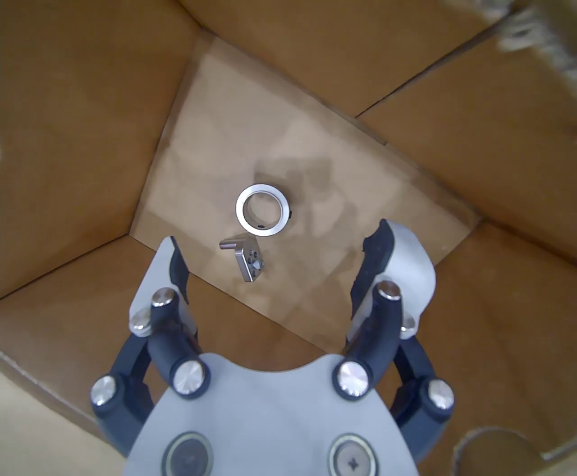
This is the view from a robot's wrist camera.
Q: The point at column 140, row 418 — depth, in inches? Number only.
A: 2.4
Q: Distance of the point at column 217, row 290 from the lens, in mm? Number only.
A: 244
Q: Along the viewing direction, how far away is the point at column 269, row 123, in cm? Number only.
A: 17.9
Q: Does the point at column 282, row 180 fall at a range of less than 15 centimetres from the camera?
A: Nope.
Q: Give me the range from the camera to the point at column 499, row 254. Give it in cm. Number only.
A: 15.4
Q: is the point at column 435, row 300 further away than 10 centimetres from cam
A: Yep.
